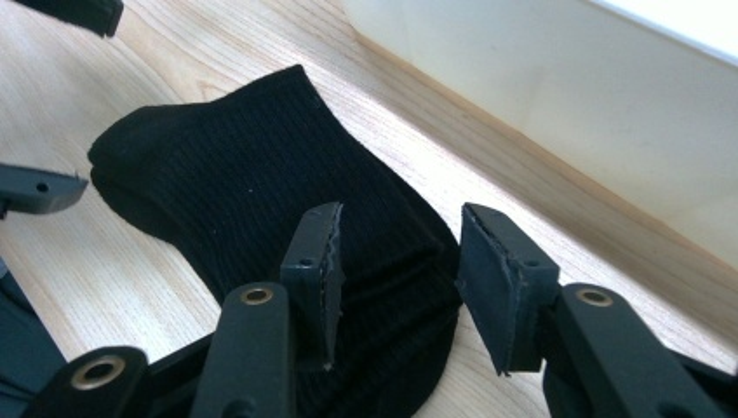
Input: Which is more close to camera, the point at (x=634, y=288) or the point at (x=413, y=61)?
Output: Out of the point at (x=634, y=288) and the point at (x=413, y=61), closest to the camera is the point at (x=634, y=288).
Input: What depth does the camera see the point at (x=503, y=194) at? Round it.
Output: Looking through the camera, the point at (x=503, y=194) is about 15 cm away.
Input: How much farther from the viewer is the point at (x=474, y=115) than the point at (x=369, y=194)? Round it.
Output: The range offset of the point at (x=474, y=115) beyond the point at (x=369, y=194) is 4 cm.
